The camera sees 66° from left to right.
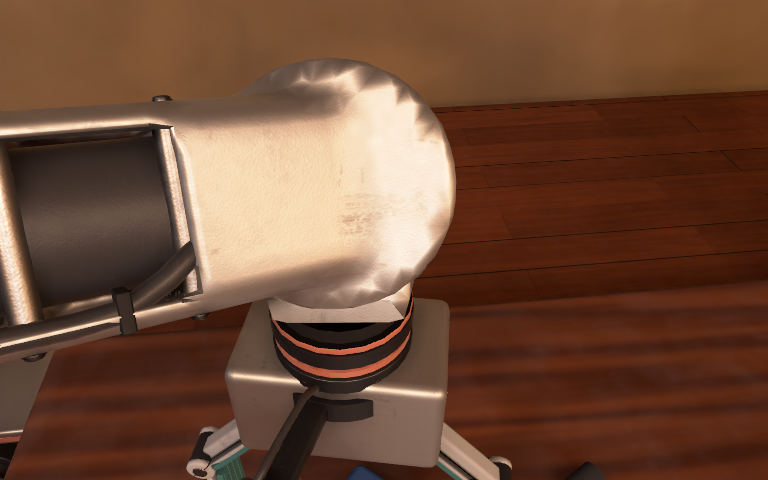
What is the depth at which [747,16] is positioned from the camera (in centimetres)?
256.6

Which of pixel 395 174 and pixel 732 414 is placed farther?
pixel 732 414

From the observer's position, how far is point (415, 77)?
2.557 meters

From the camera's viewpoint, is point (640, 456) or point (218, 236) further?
point (640, 456)

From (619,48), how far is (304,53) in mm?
1377

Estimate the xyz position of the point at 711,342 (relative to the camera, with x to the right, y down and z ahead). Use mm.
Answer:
(331, 104, 594)

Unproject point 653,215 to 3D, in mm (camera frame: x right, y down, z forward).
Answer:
(940, -85, 2048)

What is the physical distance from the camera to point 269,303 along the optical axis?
23.2 centimetres

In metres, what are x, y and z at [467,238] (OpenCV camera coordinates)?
(0.276, -0.005, 1.945)

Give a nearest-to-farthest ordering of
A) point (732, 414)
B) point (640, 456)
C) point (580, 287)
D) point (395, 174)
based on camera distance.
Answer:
1. point (395, 174)
2. point (640, 456)
3. point (732, 414)
4. point (580, 287)

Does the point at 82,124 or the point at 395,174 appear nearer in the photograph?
the point at 82,124

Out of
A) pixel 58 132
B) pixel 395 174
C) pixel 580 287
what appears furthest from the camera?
pixel 580 287

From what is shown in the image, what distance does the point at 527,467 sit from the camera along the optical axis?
48.9 cm

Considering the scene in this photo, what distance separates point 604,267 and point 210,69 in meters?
1.715

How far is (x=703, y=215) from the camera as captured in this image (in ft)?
6.726

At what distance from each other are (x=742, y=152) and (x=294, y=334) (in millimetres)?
2630

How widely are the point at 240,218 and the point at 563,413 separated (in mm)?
444

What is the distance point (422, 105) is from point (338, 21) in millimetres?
2339

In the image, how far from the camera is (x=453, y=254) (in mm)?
1883

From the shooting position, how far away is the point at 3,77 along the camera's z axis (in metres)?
2.341

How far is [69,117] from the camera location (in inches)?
5.91

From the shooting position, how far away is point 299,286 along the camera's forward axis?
186 millimetres

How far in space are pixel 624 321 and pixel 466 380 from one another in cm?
19.0
